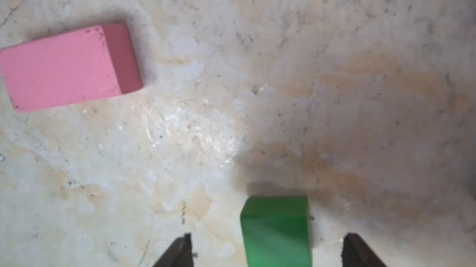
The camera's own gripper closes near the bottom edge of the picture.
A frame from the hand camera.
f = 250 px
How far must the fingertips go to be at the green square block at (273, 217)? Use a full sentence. The distance separating the green square block at (273, 217) from the fingertips is 20 millimeters.
